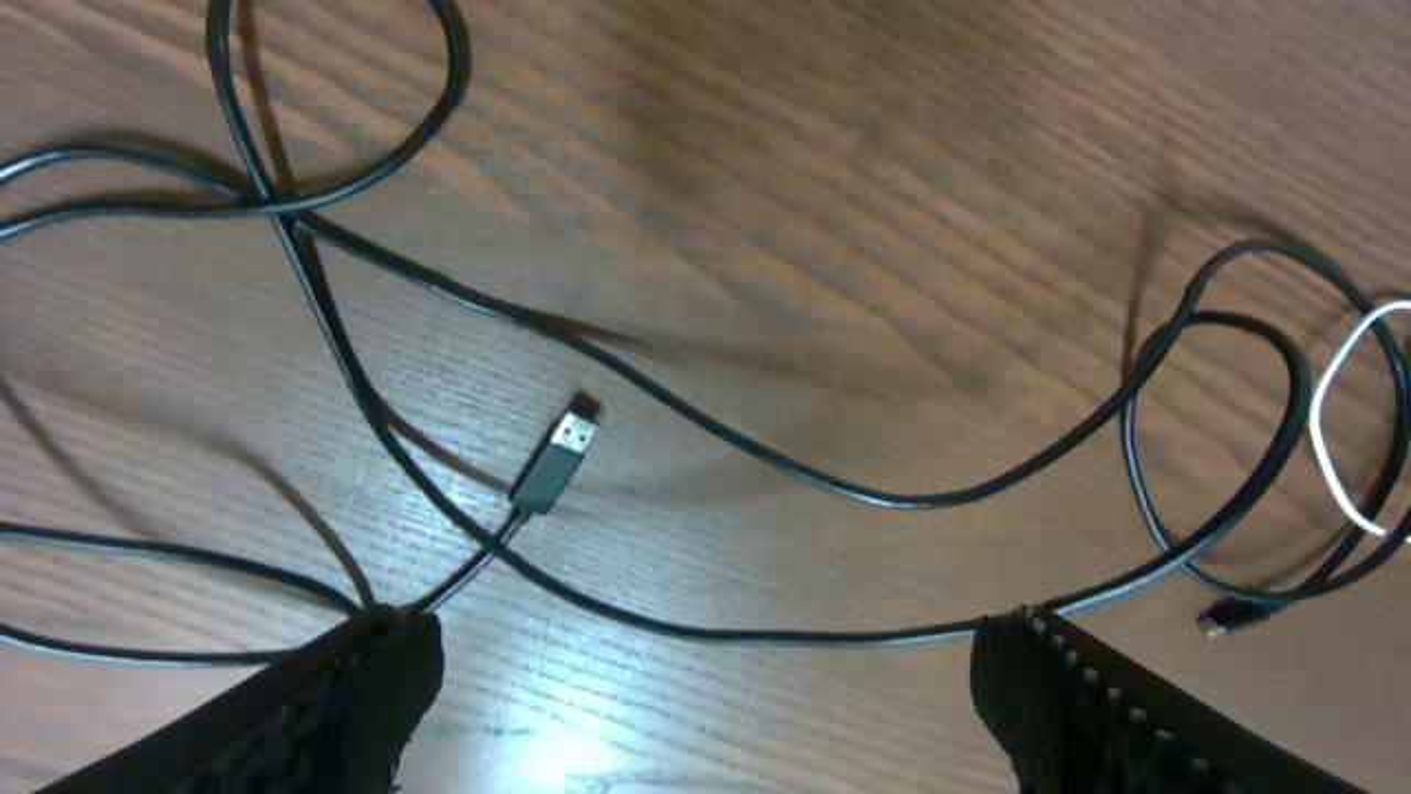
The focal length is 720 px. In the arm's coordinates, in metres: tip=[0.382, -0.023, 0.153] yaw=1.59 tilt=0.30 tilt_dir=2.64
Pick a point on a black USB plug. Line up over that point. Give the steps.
Black USB plug: at (556, 459)
Where the gripper would land: (638, 403)
Error right in the picture ≈ -0.028 m
Error up in the picture ≈ -0.017 m
Picture right, in the arm's axes = (cos(yaw), sin(yaw)) = (cos(1.59), sin(1.59)) = (-0.019, 1.000)
Picture up, in the arm's axes = (-sin(yaw), cos(yaw)) = (-1.000, -0.019)
Move = error right × picture right + error up × picture up = -0.028 × (-0.019, 1.000) + (-0.017) × (-1.000, -0.019) = (0.018, -0.028) m
Target = tip + move = (0.382, -0.023) + (0.018, -0.028) = (0.400, -0.051) m
Distance to move = √(0.018² + (-0.028)²) = 0.033 m
Lined up before the move (within 0.02 m)? 0.033 ≥ 0.02, so no
